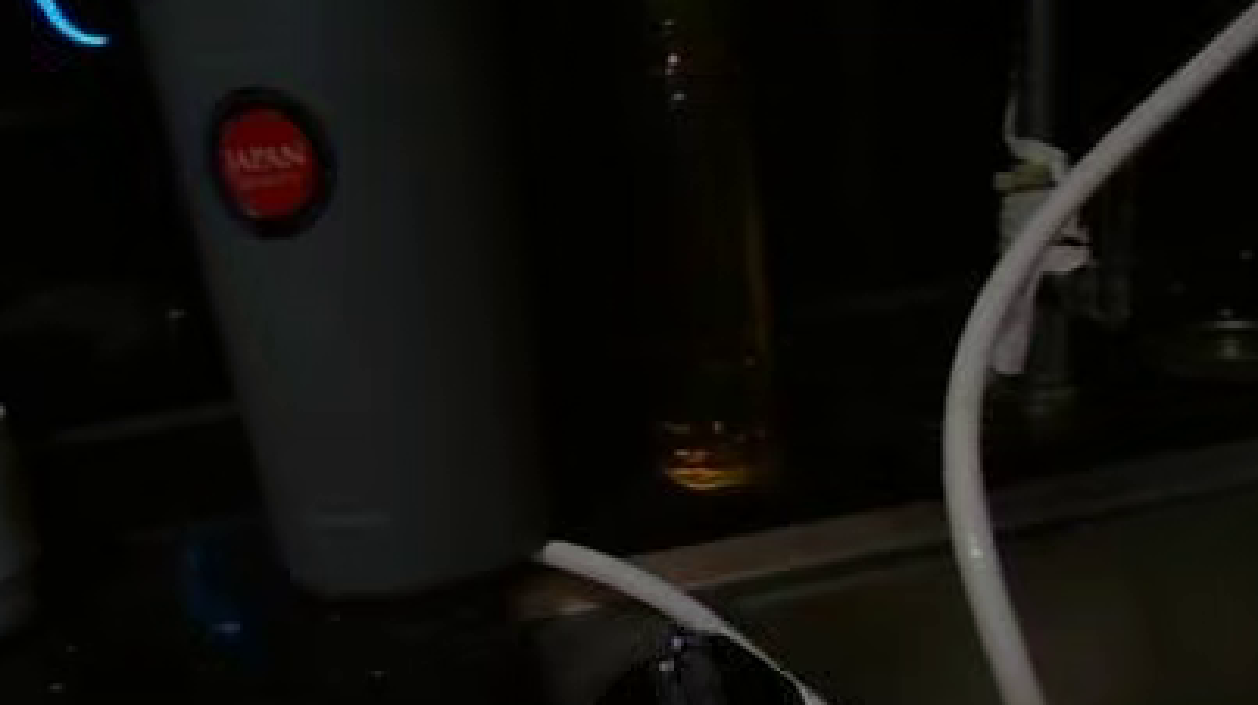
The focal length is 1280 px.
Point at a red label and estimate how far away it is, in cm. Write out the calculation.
Location: (273, 170)
Edges: (223, 122), (310, 208)
Apparent size = √((310 - 223)² + (208 - 122)²) = 122 px
Actual size ≈ 3.8 cm
Distance from the camera = focal length × actual size / apparent size = 1280 × 3.8 / 122 = 39.9 cm
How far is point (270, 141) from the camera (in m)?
0.41
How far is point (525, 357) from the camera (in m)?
0.47
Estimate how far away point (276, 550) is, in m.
0.49
